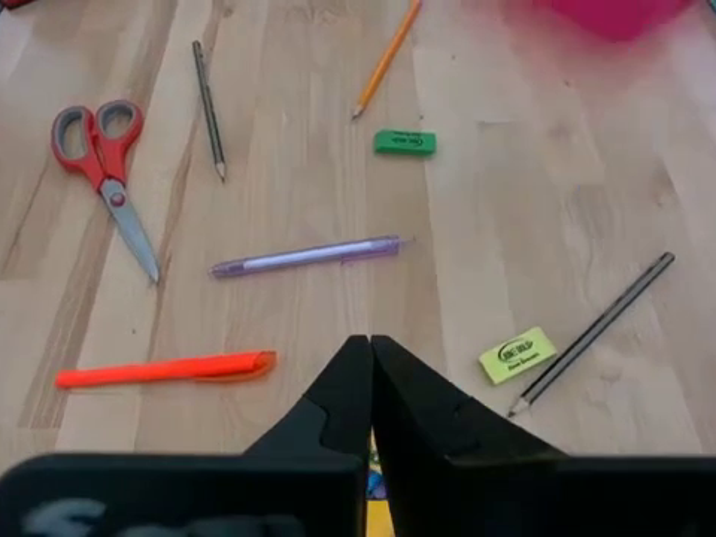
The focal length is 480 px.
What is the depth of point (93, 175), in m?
0.372
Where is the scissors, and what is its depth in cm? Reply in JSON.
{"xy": [97, 158], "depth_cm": 38.0}
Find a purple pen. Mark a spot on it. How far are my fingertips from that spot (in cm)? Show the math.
Where the fingertips would meet: at (366, 353), depth ~ 10.9 cm
Purple pen: at (375, 246), depth ~ 33.7 cm
Ahead = object depth - fingertip depth = 33.7 - 10.9 = 22.8 cm
Right of the fingertips ~ 2.8 cm
Down from the fingertips ~ -3.5 cm
Distance = sqrt(ahead**2 + right**2 + down**2) = sqrt(22.8**2 + 2.8**2 + (-3.5)**2) = 23.2 cm
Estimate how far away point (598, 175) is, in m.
0.370
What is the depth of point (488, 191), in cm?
36.5
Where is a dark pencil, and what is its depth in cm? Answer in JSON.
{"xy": [531, 394], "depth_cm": 28.8}
